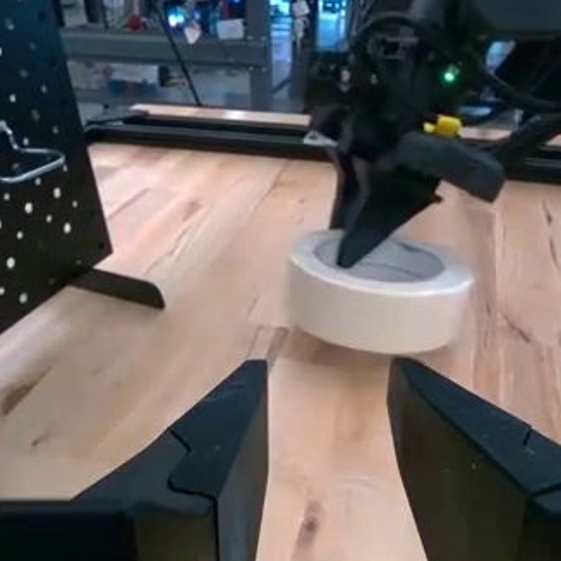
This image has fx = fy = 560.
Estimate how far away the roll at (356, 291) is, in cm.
32.0
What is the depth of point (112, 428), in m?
0.304
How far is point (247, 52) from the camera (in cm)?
211.2
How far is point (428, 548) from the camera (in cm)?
8.7
